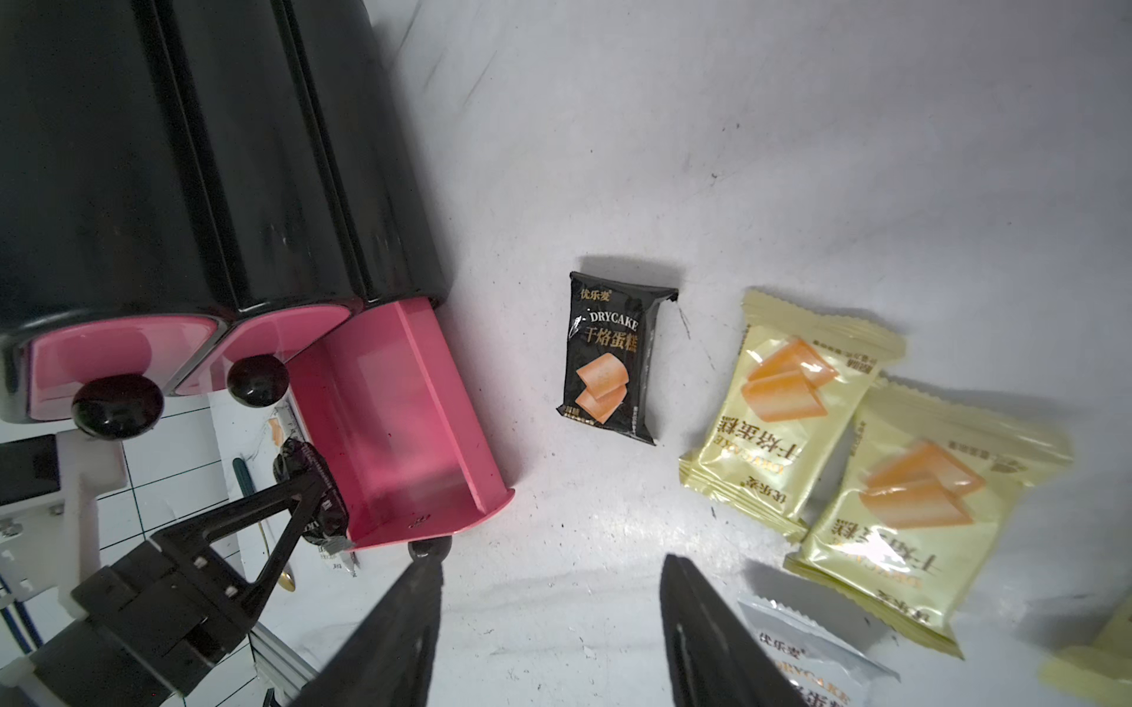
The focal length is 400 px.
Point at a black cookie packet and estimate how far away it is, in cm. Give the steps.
Location: (611, 307)
Edges: (601, 427), (624, 283)
Size in the image = sqrt((624 - 601)**2 + (427 - 283)**2) = 146 px
True size ~ 6.6 cm
Distance from the camera = focal length * true size / size in the image = 400 * 6.6 / 146 = 18.1 cm
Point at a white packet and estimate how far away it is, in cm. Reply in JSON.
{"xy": [823, 666], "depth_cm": 16.7}
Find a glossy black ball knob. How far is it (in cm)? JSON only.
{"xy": [257, 376], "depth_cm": 23.1}
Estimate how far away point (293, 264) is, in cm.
17.8
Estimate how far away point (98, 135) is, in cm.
14.1
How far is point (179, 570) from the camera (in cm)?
18.4
